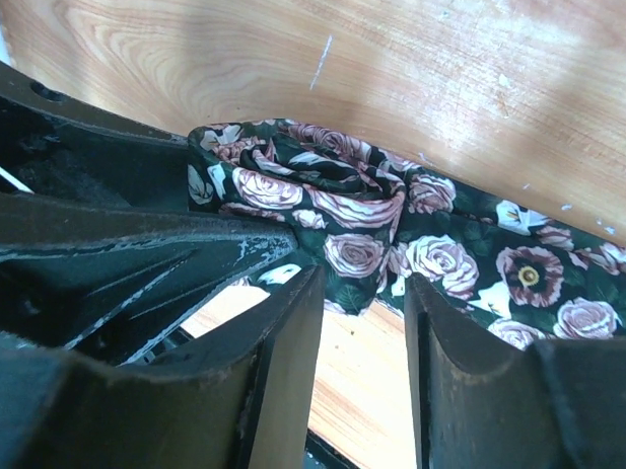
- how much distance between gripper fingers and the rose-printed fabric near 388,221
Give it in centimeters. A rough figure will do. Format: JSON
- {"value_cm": 2}
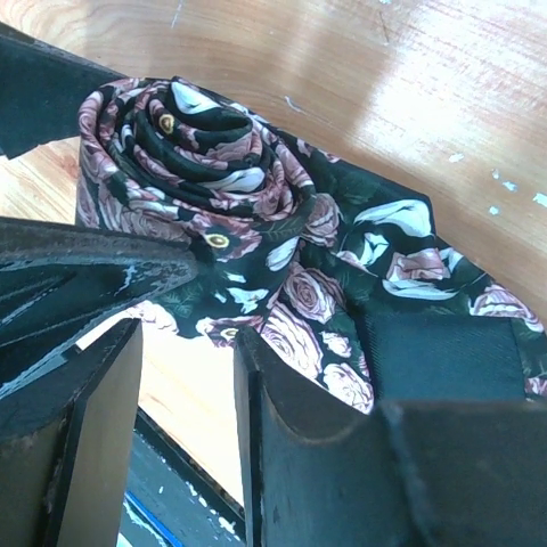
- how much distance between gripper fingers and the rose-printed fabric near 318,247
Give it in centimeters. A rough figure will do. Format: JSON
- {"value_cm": 5}
